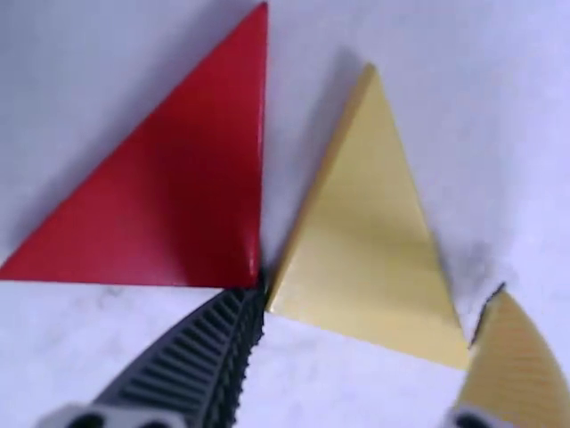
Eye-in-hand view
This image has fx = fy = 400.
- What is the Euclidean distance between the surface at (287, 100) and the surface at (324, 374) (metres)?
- 0.092 m
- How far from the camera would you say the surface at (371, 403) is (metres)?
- 0.143 m
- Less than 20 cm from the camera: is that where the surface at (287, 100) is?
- Yep
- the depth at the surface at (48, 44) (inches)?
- 3.6 in
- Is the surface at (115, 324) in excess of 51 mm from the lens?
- Yep
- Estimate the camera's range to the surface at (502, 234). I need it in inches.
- 4.6 in
